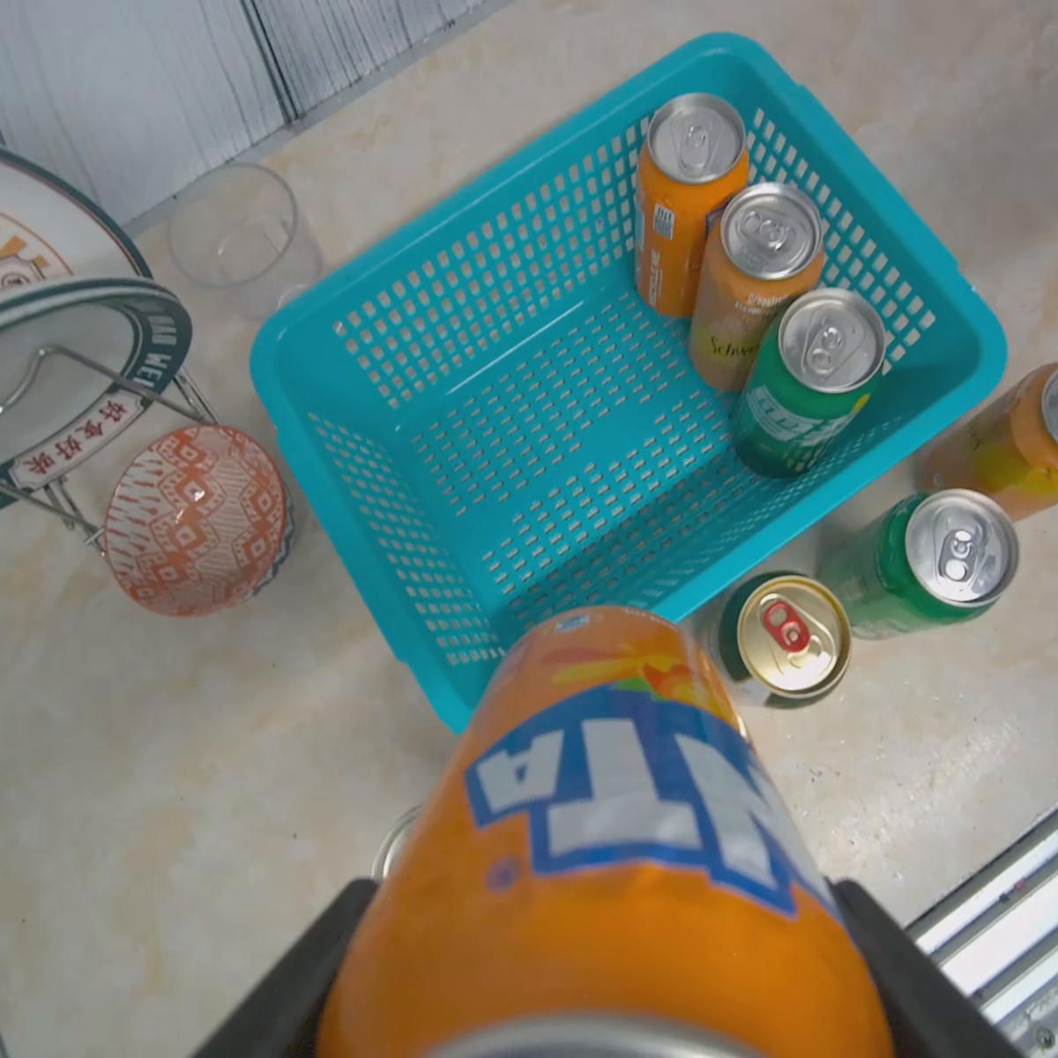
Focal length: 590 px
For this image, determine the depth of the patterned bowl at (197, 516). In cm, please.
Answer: Around 41.1 centimetres.
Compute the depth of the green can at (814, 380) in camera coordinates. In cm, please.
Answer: Around 30.2 centimetres.
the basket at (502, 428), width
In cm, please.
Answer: Around 35.6 centimetres.
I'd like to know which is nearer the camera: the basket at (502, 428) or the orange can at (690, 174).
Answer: The orange can.
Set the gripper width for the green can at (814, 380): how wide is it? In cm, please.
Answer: Around 6.0 centimetres.
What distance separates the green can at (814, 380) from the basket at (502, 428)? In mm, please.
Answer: Around 214 millimetres.
